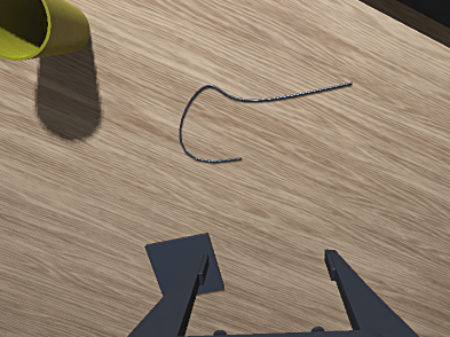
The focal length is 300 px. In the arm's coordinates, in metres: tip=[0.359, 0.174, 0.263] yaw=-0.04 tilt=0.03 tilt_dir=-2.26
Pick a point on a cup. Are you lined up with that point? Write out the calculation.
Cup: at (22, 17)
Where the gripper would land: (267, 142)
Error right in the picture ≈ -0.297 m
Error up in the picture ≈ 0.174 m
Picture right, in the arm's axes = (cos(yaw), sin(yaw)) = (cos(-0.04), sin(-0.04)) = (0.999, -0.040)
Picture up, in the arm's axes = (-sin(yaw), cos(yaw)) = (0.040, 0.999)
Move = error right × picture right + error up × picture up = -0.297 × (0.999, -0.040) + 0.174 × (0.040, 0.999) = (-0.290, 0.186) m
Target = tip + move = (0.359, 0.174) + (-0.290, 0.186) = (0.069, 0.360) m
Distance to move = √((-0.290)² + 0.186²) = 0.345 m
Lined up (within 0.02 m)? 0.345 ≥ 0.02, so no
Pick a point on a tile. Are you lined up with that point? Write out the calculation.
Tile: at (179, 257)
Where the gripper would land: (267, 142)
Error right in the picture ≈ -0.150 m
Error up in the picture ≈ -0.187 m
Picture right, in the arm's axes = (cos(yaw), sin(yaw)) = (cos(-0.04), sin(-0.04)) = (0.999, -0.040)
Picture up, in the arm's axes = (-sin(yaw), cos(yaw)) = (0.040, 0.999)
Move = error right × picture right + error up × picture up = -0.150 × (0.999, -0.040) + (-0.187) × (0.040, 0.999) = (-0.157, -0.181) m
Target = tip + move = (0.359, 0.174) + (-0.157, -0.181) = (0.202, -0.007) m
Distance to move = √((-0.157)² + (-0.181)²) = 0.240 m
Lined up (within 0.02 m)? 0.240 ≥ 0.02, so no
